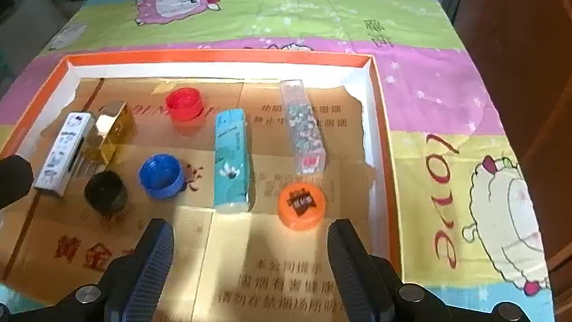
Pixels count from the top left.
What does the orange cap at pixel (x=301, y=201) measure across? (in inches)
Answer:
1 in
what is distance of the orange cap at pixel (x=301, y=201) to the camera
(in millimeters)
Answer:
207 mm
